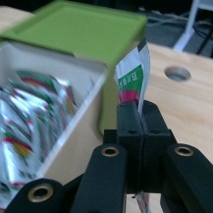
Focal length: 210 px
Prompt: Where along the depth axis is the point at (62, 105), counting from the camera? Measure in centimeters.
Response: 23.7 centimeters.

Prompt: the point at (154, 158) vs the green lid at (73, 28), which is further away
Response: The green lid at (73, 28).

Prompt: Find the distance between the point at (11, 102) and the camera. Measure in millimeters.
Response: 240 millimeters.

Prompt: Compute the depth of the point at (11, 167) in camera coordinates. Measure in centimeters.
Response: 19.3 centimeters.

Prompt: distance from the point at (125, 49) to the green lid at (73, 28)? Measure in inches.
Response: 2.9 inches.

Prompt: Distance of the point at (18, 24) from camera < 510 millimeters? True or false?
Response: True.

